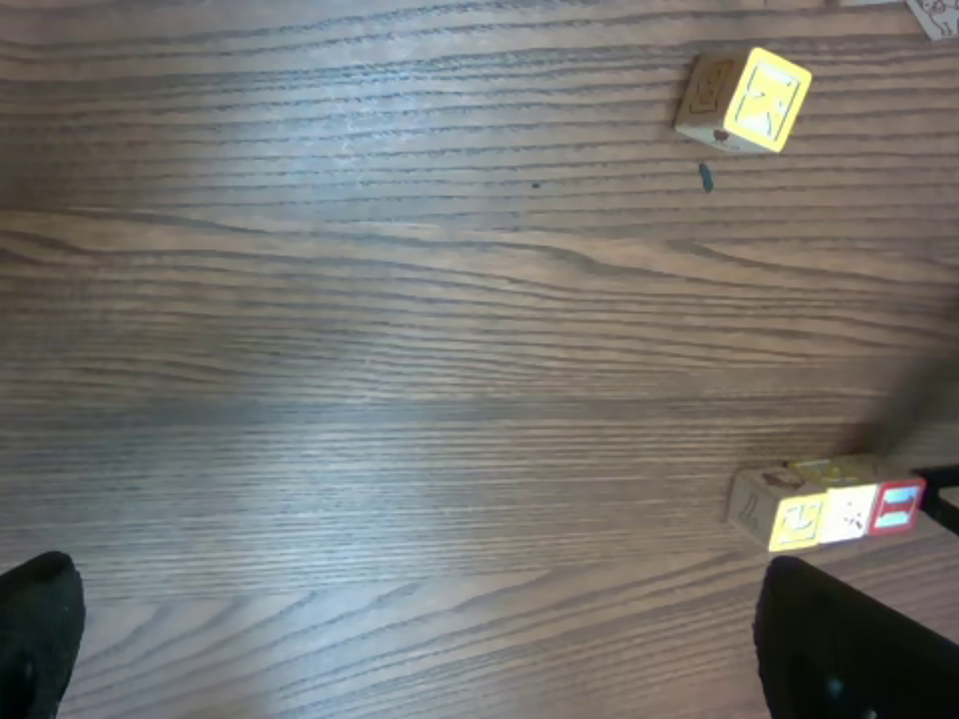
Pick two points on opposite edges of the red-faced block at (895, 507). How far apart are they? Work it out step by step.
True size: about 2.9 cm
Opposite edges: (887, 533), (905, 480)
Apparent size = sqrt((905 - 887)^2 + (533 - 480)^2) = 56 px
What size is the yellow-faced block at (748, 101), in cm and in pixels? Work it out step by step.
True size: about 4.1 cm
Opposite edges: (692, 79), (794, 120)
Apparent size = sqrt((794 - 692)^2 + (120 - 79)^2) = 110 px
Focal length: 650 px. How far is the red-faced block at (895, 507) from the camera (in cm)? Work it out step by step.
Depth = focal length * true size / apparent size = 650 * 2.9 / 56 = 33.7 cm
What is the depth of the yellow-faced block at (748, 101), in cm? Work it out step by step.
Depth = focal length * true size / apparent size = 650 * 4.1 / 110 = 24.2 cm
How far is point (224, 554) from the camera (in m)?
0.273
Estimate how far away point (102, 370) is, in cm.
23.7
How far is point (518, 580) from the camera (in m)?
0.318
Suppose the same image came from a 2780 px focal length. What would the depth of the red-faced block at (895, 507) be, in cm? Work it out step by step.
Depth = focal length * true size / apparent size = 2780 * 2.9 / 56 = 144.0 cm
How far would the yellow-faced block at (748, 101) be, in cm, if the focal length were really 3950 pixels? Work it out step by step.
Depth = focal length * true size / apparent size = 3950 * 4.1 / 110 = 147.2 cm
